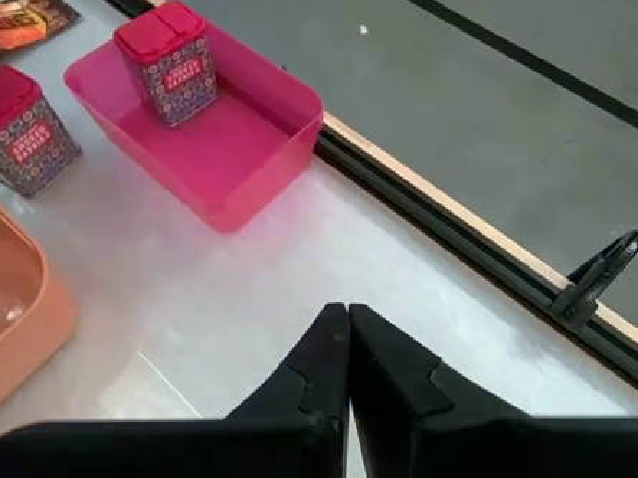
The surface at x=550, y=258 and the surface at x=55, y=30: which of them is farther from the lens?
A. the surface at x=55, y=30 B. the surface at x=550, y=258
B
How far does the camera sit from the surface at x=179, y=42?
A. 0.66 meters B. 0.37 meters
B
I want to know how far the surface at x=463, y=130 is from the camera.
A. 1.58 meters B. 0.47 meters C. 1.06 meters D. 0.71 meters
A
I'm trying to figure out if the surface at x=503, y=360 or the surface at x=379, y=105 is closer to the camera. Which?
A. the surface at x=503, y=360 B. the surface at x=379, y=105
A
I'd like the distance from the camera to the surface at x=493, y=216.
A. 1.43 meters B. 0.72 meters C. 2.81 meters D. 0.37 meters
A
Tell me how far it is between the surface at x=550, y=258 and the surface at x=503, y=360.
A. 0.25 meters B. 2.47 meters C. 0.54 meters D. 1.15 meters
D
What's the 3D distance the surface at x=179, y=42 to the surface at x=463, y=130?
A. 1.36 meters B. 6.55 meters C. 14.35 meters D. 2.99 meters
A
Calculate the distance from the surface at x=55, y=30 to the surface at x=493, y=216.
A. 0.64 meters B. 0.17 meters C. 0.33 meters D. 1.25 meters
D
